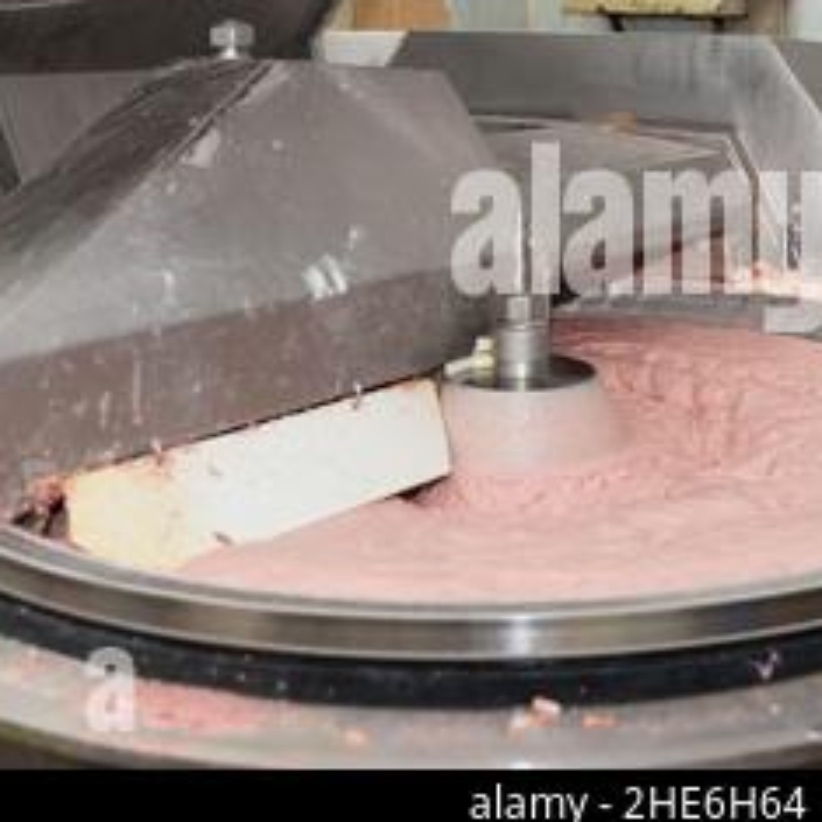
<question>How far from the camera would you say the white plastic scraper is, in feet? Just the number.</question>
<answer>6.7</answer>
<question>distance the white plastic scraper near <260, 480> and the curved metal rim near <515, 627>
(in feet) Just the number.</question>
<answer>1.3</answer>
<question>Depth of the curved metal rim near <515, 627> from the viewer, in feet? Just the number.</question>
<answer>5.8</answer>
